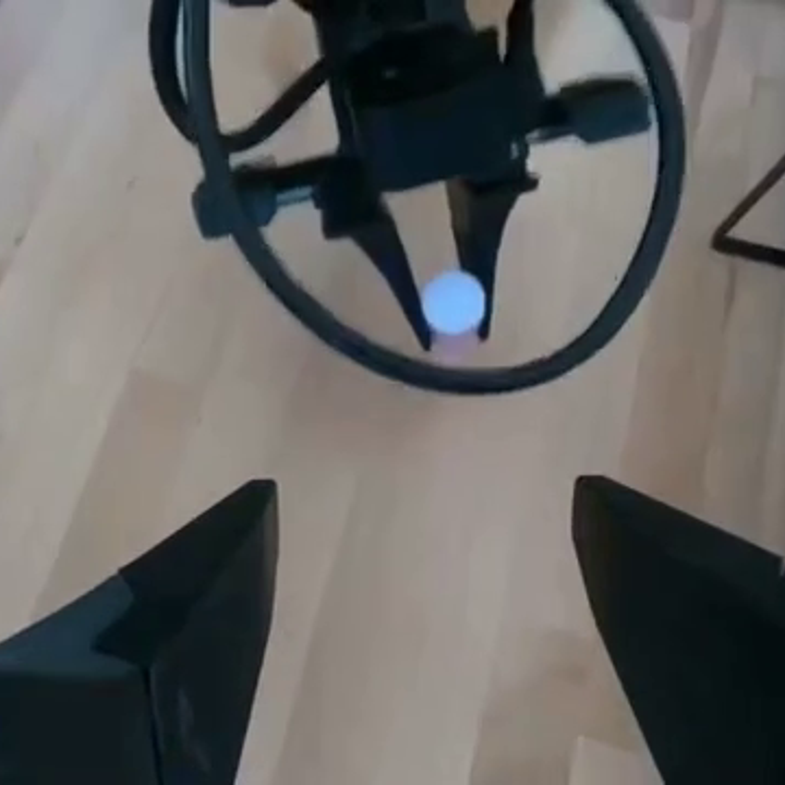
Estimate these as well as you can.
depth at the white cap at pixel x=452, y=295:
12 inches
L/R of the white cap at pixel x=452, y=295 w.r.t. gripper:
right
